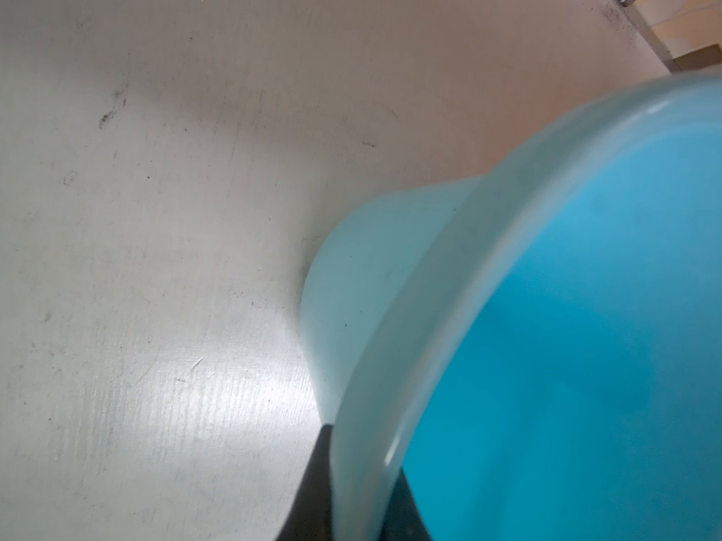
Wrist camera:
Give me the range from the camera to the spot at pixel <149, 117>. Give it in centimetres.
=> Around 16.7 cm
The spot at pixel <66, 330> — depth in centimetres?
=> Around 16.9 cm
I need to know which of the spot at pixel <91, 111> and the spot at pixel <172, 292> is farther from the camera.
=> The spot at pixel <172, 292>
